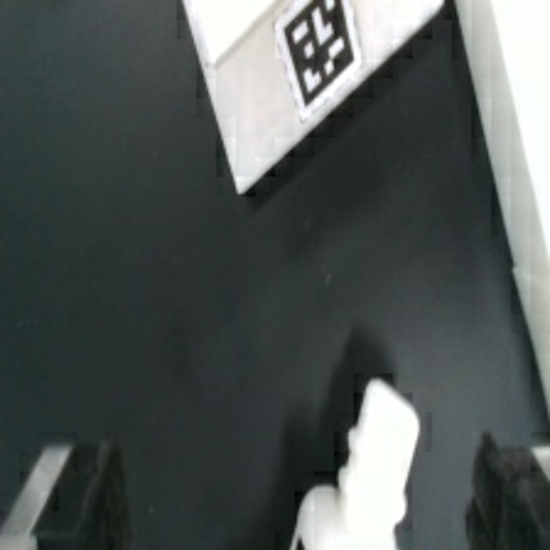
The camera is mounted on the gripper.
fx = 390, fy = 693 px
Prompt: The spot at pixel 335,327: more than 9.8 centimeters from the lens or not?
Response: yes

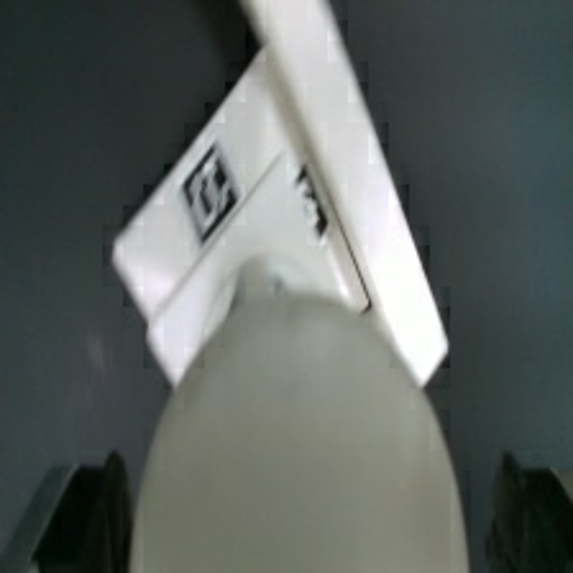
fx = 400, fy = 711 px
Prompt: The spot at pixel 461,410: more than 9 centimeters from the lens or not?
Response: yes

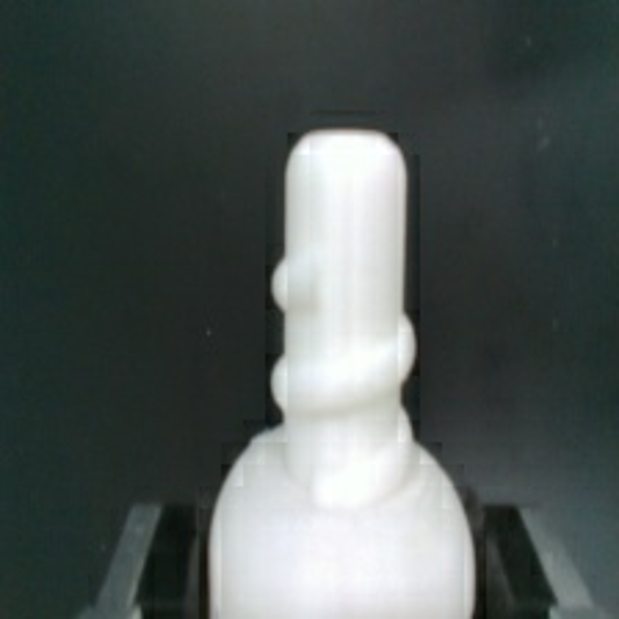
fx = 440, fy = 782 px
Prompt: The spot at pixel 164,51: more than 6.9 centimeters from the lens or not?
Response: yes

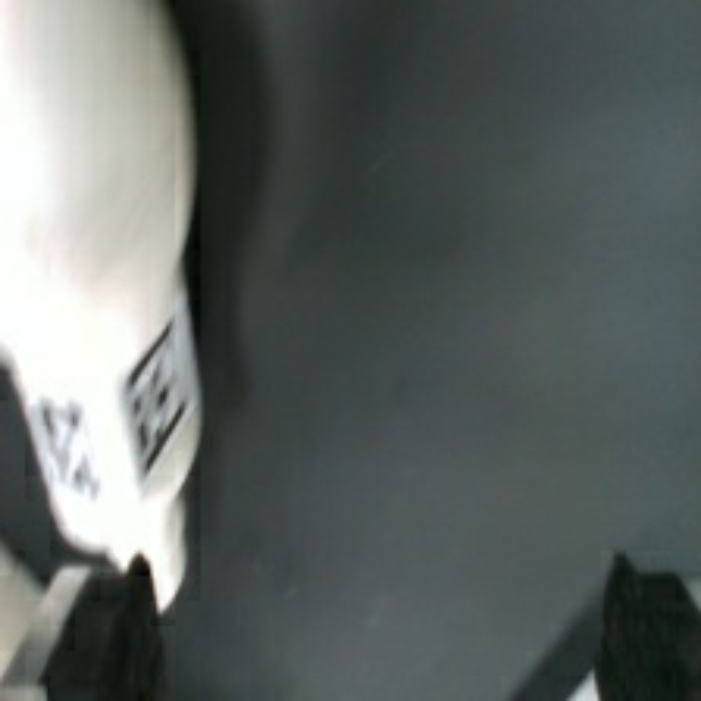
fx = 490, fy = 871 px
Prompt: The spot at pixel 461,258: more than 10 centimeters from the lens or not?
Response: yes

